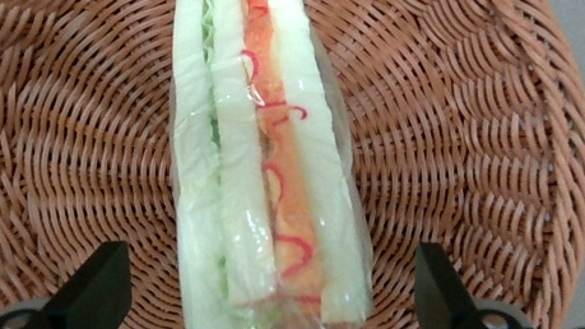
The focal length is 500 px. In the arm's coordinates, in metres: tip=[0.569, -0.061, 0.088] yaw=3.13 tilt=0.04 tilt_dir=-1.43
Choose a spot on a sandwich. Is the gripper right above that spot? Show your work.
Sandwich: pixel (264, 176)
Going straight down, the gripper lands at: (276, 251)
Gap right in the picture ≈ -0.001 m
Gap up in the picture ≈ 0.032 m
Picture right, in the arm's axes = (cos(yaw), sin(yaw)) = (cos(3.13), sin(3.13)) = (-1.000, 0.012)
Picture up, in the arm's axes = (-sin(yaw), cos(yaw)) = (-0.012, -1.000)
Move = gap right · picture right + gap up · picture up = -0.001 · (-1.000, 0.012) + 0.032 · (-0.012, -1.000) = (0.001, -0.032) m
Goal = tip + move = (0.569, -0.061) + (0.001, -0.032) = (0.570, -0.093) m
Length of the move = √(0.001² + (-0.032)²) = 0.032 m
Lined up (within 0.02 m)? 0.032 ≥ 0.02, so no
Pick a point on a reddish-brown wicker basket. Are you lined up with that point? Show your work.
Reddish-brown wicker basket: pixel (476, 73)
Going straight down, the gripper lands at: (276, 251)
Gap right in the picture ≈ 0.083 m
Gap up in the picture ≈ 0.053 m
Picture right, in the arm's axes = (cos(yaw), sin(yaw)) = (cos(3.13), sin(3.13)) = (-1.000, 0.012)
Picture up, in the arm's axes = (-sin(yaw), cos(yaw)) = (-0.012, -1.000)
Move = gap right · picture right + gap up · picture up = 0.083 · (-1.000, 0.012) + 0.053 · (-0.012, -1.000) = (-0.084, -0.052) m
Goal = tip + move = (0.569, -0.061) + (-0.084, -0.052) = (0.485, -0.113) m
Length of the move = √((-0.084)² + (-0.052)²) = 0.099 m
Lined up (within 0.02 m)? 0.099 ≥ 0.02, so no
